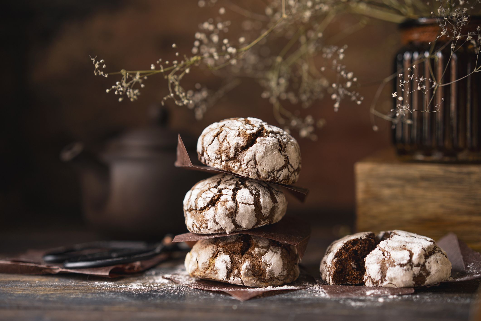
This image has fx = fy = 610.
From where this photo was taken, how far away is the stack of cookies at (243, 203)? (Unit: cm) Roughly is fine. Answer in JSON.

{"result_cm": 33}

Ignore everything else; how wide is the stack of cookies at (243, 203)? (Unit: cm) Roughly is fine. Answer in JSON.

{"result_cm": 6}

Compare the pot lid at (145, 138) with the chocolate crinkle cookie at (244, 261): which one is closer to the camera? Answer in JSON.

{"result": "chocolate crinkle cookie"}

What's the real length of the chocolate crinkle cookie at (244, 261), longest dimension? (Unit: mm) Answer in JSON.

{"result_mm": 62}

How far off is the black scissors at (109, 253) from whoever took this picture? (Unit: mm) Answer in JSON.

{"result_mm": 385}

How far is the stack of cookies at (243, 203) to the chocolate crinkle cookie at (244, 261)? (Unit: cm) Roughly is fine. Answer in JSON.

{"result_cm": 3}

